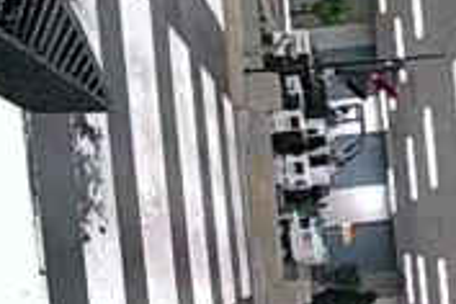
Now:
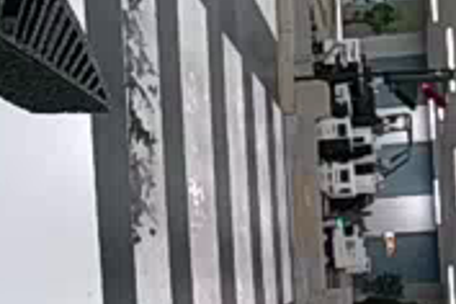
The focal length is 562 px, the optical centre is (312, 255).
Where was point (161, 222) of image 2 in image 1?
[111, 220]
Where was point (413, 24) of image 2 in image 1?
[361, 15]
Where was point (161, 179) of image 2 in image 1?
[109, 175]
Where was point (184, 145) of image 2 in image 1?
[132, 141]
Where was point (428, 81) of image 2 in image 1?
[378, 71]
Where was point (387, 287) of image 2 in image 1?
[345, 277]
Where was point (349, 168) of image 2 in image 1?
[303, 160]
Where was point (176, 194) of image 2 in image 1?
[126, 191]
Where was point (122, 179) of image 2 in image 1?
[66, 178]
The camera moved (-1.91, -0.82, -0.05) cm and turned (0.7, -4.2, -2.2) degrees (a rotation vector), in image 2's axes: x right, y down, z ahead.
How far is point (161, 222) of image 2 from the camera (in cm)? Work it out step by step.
Match in image 1: (111, 220)
Lens distortion: small
Without the rotation = (111, 220) rotated by (-0.7, 4.2, 2.2) degrees = (158, 221)
Shift in x = 158 − 161 = -3 px, too small to triangulate
Depth by eye ≈ 285.5 cm
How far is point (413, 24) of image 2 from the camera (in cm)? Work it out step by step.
Match in image 1: (361, 15)
Lens distortion: small
Without the rotation = (361, 15) rotated by (-0.7, 4.2, 2.2) degrees = (412, 24)
Shift in x = 412 − 413 = -1 px, too small to triangulate
Depth by eye ≈ 1196.1 cm
